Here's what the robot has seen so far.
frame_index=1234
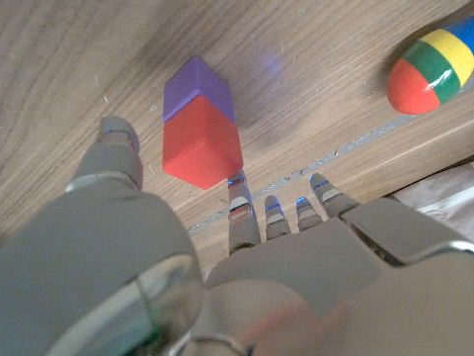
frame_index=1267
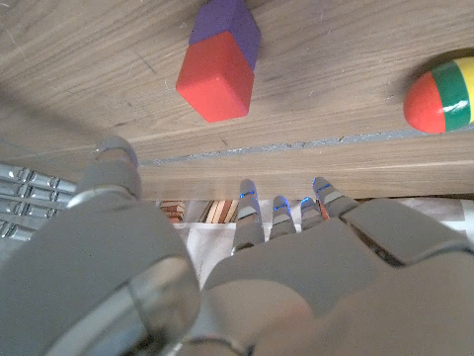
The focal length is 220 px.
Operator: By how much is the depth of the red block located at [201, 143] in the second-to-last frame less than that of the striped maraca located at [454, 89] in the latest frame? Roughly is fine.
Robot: 0.05m
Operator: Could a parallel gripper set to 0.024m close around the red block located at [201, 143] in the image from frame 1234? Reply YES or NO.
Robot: NO
